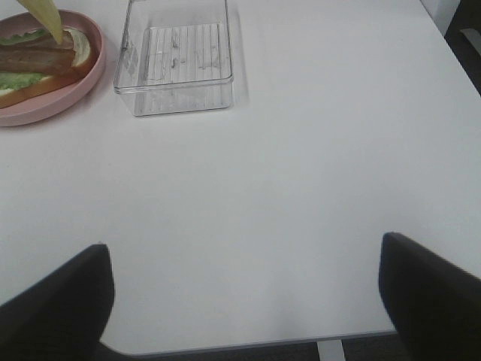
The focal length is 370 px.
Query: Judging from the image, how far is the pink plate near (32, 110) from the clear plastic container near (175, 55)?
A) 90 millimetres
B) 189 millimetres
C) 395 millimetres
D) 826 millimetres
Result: B)
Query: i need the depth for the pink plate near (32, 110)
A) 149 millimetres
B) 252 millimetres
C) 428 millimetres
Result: C)
